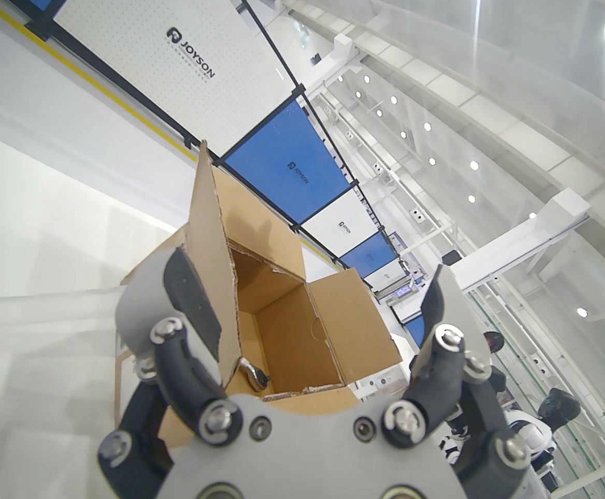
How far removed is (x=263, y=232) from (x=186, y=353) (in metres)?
0.403

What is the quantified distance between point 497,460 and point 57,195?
540 mm

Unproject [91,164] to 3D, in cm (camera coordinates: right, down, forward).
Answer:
(-112.4, -45.6, 131.2)

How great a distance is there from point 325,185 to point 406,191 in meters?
4.274

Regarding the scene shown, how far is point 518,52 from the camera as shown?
131.85 inches

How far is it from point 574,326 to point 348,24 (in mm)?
9087

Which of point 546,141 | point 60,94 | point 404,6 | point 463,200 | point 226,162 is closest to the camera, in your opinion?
point 60,94

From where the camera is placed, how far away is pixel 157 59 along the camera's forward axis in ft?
5.776

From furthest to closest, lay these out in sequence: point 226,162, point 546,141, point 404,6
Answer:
point 404,6 > point 546,141 > point 226,162

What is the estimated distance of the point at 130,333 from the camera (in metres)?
0.081

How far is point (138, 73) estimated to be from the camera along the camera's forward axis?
5.862 feet

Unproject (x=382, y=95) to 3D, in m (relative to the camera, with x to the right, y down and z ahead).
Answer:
(2.170, -4.217, 6.616)

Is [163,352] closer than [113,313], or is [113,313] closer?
[163,352]

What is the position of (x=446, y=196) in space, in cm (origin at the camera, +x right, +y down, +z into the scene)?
(373.9, -138.9, 623.8)

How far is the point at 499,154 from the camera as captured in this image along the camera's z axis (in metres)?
4.666

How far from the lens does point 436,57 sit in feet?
16.076

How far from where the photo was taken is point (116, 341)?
1.062ft

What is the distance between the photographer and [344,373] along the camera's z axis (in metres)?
0.452

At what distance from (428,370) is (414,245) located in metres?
6.694

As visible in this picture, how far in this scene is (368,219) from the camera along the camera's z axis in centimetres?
394.8

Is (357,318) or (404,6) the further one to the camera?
(404,6)

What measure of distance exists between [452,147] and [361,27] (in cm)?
385.2

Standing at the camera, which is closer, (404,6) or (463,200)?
(404,6)
